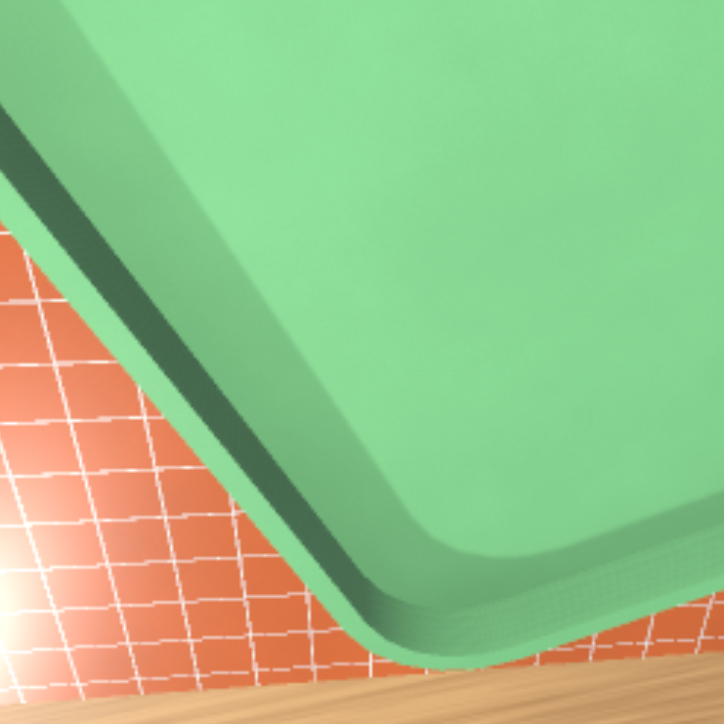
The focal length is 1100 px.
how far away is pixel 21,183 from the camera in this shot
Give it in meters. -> 0.217 meters
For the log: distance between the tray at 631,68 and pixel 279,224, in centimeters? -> 8.0 centimeters
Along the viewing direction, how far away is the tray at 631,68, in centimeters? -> 22.1 centimeters
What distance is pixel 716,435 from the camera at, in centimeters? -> 28.7 centimeters
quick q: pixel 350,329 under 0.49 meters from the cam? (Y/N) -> Y
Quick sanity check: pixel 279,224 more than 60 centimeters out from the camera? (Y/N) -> N
